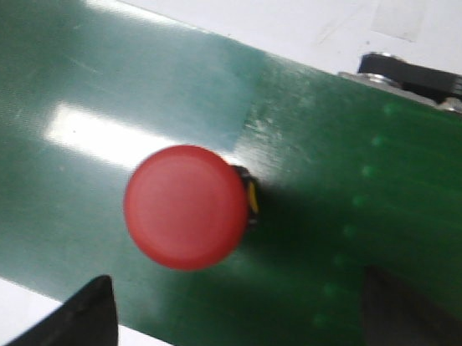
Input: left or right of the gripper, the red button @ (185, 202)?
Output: left
